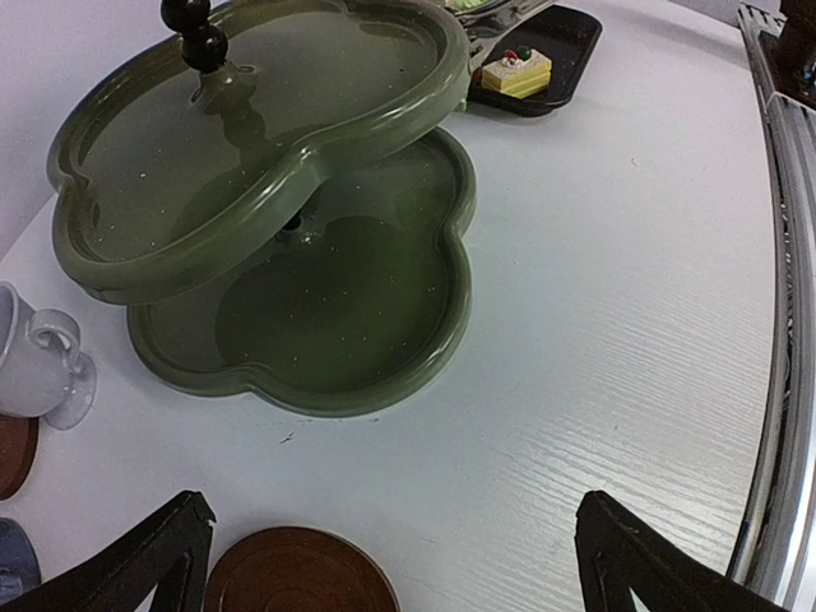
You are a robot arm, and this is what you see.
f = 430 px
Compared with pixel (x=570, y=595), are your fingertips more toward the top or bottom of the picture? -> top
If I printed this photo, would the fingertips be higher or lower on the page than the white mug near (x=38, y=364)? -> lower
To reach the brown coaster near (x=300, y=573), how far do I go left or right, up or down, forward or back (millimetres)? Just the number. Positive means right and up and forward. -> -50, -126, 51
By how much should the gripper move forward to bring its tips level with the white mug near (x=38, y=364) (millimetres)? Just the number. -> 109
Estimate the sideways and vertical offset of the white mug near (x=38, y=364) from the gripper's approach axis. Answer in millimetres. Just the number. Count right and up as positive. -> -226, -39
